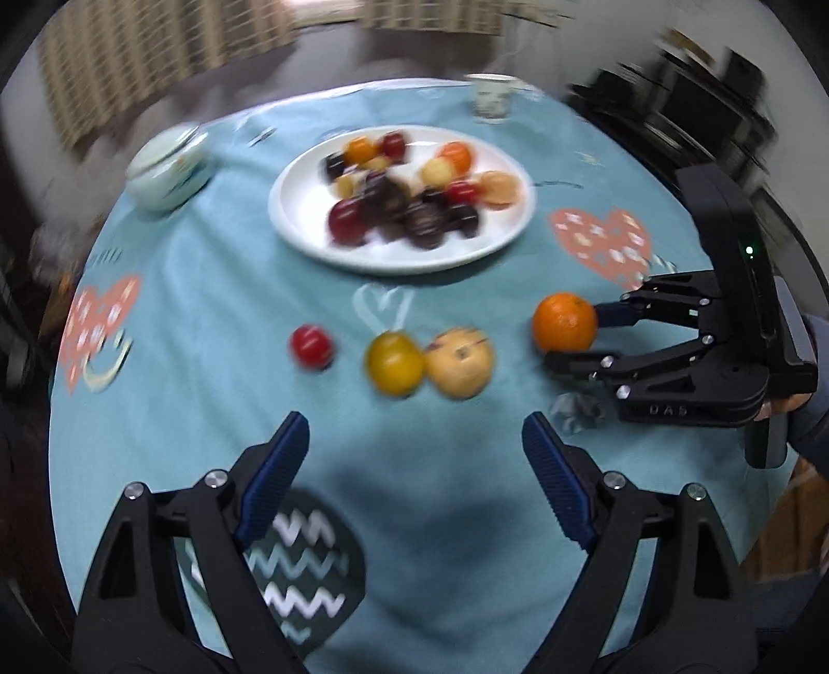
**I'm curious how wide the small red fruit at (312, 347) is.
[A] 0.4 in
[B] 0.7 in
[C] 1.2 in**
C

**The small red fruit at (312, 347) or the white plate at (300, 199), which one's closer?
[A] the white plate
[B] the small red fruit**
B

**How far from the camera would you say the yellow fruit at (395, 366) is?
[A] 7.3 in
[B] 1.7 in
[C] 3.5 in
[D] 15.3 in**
A

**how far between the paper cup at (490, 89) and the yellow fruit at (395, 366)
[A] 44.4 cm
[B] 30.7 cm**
A

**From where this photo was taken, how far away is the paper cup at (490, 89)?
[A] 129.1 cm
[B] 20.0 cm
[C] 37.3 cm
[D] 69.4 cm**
C

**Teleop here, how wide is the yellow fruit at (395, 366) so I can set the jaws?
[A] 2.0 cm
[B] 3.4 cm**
B

